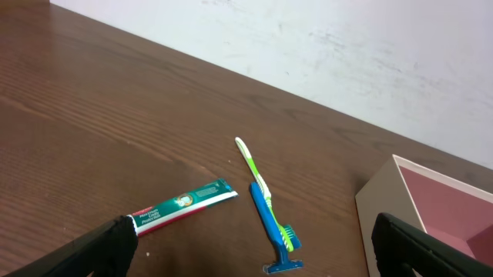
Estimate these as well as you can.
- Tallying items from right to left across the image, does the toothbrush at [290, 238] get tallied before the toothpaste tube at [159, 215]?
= yes
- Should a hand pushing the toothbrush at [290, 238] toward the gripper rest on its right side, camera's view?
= yes
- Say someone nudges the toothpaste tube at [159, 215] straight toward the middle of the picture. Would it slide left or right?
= right
